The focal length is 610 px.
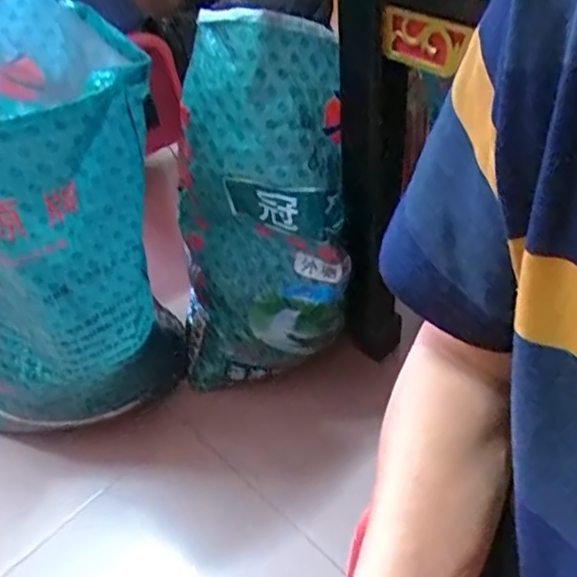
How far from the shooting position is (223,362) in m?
0.991

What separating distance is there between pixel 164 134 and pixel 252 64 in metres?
0.471

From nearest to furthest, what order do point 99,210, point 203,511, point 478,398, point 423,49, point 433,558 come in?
point 433,558 → point 478,398 → point 423,49 → point 99,210 → point 203,511

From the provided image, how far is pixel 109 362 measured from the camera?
33.17 inches

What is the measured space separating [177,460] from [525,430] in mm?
861

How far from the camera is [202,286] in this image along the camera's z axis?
0.945 meters

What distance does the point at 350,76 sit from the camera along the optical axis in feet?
2.455

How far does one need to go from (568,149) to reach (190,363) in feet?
2.822

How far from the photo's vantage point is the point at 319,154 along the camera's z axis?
75.3cm

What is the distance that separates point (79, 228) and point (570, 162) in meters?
0.580

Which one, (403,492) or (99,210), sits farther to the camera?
(99,210)

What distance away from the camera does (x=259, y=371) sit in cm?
98.4

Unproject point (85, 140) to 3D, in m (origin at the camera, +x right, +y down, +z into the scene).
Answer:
(-0.211, -0.153, 0.635)

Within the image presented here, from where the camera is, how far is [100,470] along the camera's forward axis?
1.037 meters

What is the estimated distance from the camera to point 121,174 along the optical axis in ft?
2.343

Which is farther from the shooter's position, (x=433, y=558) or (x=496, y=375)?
(x=496, y=375)

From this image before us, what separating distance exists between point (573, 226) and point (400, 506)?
0.620 feet

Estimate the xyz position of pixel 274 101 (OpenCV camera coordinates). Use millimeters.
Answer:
(-17, -217, 715)

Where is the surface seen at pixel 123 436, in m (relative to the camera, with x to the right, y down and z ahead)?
(-0.281, 0.252, 1.045)

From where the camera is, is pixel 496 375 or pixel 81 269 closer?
pixel 496 375

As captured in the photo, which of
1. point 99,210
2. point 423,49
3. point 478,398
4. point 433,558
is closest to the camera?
point 433,558

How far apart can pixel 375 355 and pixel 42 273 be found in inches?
21.44

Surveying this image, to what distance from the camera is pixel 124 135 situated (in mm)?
696
